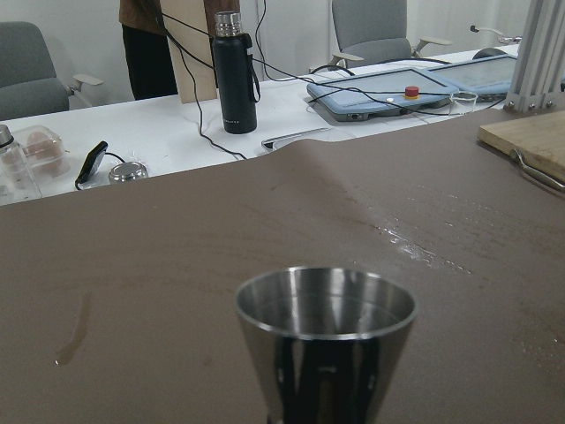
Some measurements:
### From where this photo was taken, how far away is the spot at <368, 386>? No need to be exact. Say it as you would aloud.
Sixteen centimetres.

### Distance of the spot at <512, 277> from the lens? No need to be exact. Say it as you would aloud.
Thirty-one centimetres.

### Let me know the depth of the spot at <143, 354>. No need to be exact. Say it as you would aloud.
Twenty-seven centimetres.

